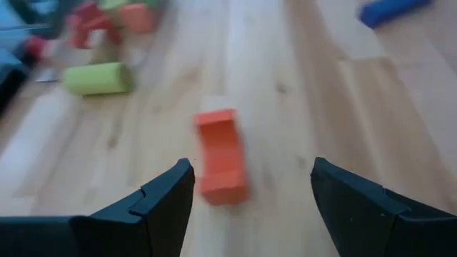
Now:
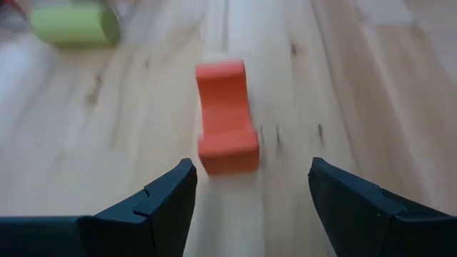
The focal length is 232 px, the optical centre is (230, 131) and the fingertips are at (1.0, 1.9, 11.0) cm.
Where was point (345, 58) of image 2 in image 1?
[325, 95]
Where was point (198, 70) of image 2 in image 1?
[196, 120]
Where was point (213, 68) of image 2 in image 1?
[208, 118]
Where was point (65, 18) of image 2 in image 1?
[90, 75]
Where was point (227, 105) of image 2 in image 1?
[222, 148]
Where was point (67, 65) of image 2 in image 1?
[91, 112]
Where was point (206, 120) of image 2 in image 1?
[206, 161]
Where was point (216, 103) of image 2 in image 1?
[213, 146]
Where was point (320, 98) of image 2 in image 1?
[303, 133]
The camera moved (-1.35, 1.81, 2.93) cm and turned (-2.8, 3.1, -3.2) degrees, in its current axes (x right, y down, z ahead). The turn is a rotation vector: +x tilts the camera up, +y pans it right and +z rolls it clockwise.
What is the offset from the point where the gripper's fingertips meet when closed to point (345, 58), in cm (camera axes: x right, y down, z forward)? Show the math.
Match in image 1: (325, 95)
Lens distortion: small
Without the rotation = (325, 95) rotated by (2.8, -3.1, 3.2) degrees = (313, 89)
Shift in x = 313 - 345 = -32 px
Pixels from centre = 313 - 230 = 83 px
Depth = (focal length * move right - pixels from centre * move ahead) / shift = (232 * (-1.35) - 83 * 2.93) / (-32) = (-313.2 - 243.19) / (-32) = -556.39 / (-32) = 17.4 cm
Right of the camera = (x - centre x) * depth / focal length = (345 - 230) * 17.4 / 232 = 8.6 cm
Down from the camera = (y - centre y) * depth / focal length = (58 - 131) * 17.4 / 232 = -5.5 cm
From the fingertips = (right, down, depth) - fingertips = (8.6, -5.5, 17.4) - (1.0, 1.9, 11.0) = (7.6, -7.4, 6.4) cm
Is that point where the fingertips would close? no
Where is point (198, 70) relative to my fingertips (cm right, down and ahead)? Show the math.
Match in image 1: (196, 120)
Lens distortion: small
Without the rotation = (196, 120) rotated by (2.8, -3.1, 3.2) degrees = (184, 106)
Shift in y = 106 - 70 = 36 px
Pixels from centre = 106 - 131 = -25 px
Depth = (focal length * move down - pixels from centre * move ahead) / shift = (232 * 1.81 - (-25) * 2.93) / 36 = (419.92 - (-73.25)) / 36 = 493.17 / 36 = 13.7 cm
Right of the camera = (x - centre x) * depth / focal length = (198 - 230) * 13.7 / 232 = -1.9 cm
Down from the camera = (y - centre y) * depth / focal length = (70 - 131) * 13.7 / 232 = -3.6 cm
From the fingertips = (right, down, depth) - fingertips = (-1.9, -3.6, 13.7) - (1.0, 1.9, 11.0) = (-2.9, -5.5, 2.7) cm
Is that point where the fingertips would close? no
